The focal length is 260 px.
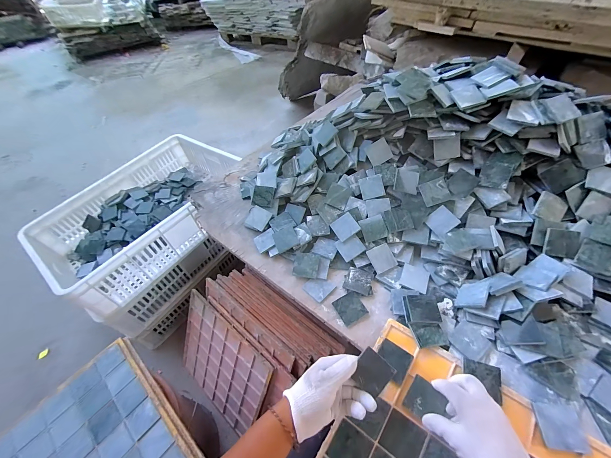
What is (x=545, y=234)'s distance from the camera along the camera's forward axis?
0.467 metres

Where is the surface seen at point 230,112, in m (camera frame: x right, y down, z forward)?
(-0.584, -0.914, 2.043)

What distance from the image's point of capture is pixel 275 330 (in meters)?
0.620

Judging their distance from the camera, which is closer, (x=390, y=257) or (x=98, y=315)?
(x=390, y=257)

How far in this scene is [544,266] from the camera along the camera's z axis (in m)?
0.447

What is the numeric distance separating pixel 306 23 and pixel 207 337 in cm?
135.2

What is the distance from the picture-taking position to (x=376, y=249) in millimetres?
522

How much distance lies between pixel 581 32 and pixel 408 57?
46.7 centimetres

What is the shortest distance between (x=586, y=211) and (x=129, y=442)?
88.8 centimetres

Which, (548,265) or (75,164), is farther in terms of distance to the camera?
(75,164)

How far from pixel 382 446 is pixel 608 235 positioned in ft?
1.640

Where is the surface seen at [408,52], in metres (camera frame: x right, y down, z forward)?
(0.384, -0.655, 0.969)

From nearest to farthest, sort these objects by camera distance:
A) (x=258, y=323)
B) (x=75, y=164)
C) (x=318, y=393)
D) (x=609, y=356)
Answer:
1. (x=318, y=393)
2. (x=609, y=356)
3. (x=258, y=323)
4. (x=75, y=164)

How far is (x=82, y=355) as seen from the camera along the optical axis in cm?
94.0

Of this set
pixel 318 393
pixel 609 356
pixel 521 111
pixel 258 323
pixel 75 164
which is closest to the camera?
pixel 318 393

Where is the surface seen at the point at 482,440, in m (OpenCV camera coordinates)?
(0.190, 0.227, 0.280)

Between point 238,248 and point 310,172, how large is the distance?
241 millimetres

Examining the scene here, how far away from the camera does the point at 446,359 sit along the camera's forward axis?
401 millimetres

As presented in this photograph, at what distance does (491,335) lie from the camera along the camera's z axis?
417 mm

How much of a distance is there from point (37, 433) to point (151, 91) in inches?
86.12

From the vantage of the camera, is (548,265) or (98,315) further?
(98,315)

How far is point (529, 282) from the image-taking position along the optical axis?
0.435m

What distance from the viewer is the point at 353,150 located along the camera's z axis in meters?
0.595
